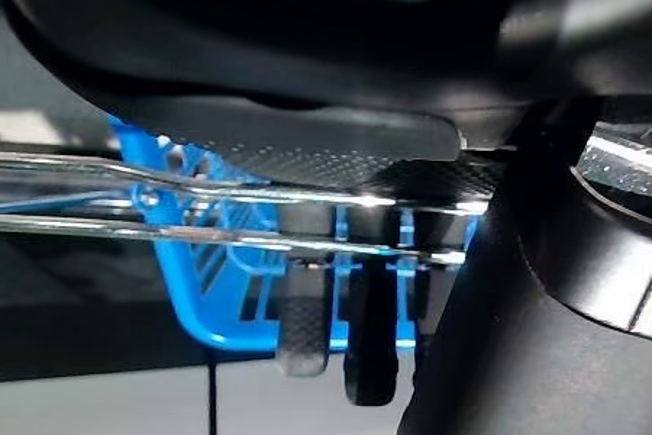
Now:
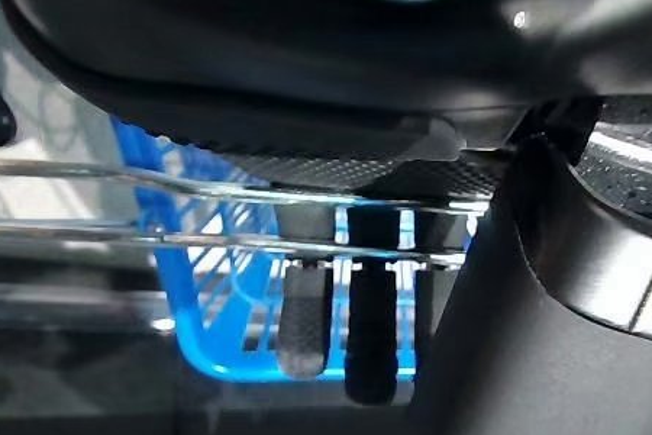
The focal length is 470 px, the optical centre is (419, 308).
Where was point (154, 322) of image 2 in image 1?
hidden
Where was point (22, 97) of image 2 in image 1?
out of view
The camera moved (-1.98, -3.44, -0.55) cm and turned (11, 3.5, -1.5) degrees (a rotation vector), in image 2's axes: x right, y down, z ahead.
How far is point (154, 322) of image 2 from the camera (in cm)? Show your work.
Match in image 1: hidden, so can't triangulate
Estimated depth ≈ 54.9 cm
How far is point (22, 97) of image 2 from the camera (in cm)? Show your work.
Match in image 1: out of view, so can't triangulate
Estimated depth ≈ 48.8 cm
